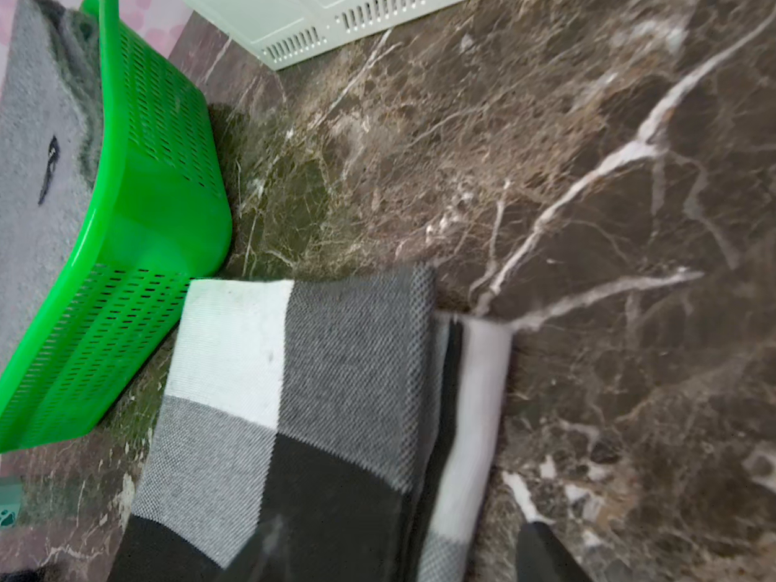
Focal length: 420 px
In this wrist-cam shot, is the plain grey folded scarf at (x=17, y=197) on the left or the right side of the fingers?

left

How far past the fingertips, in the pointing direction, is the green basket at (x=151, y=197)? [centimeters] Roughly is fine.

19

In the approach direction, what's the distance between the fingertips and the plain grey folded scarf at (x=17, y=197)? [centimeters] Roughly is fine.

29

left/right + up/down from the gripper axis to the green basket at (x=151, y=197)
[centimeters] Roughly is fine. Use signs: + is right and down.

-15, -3

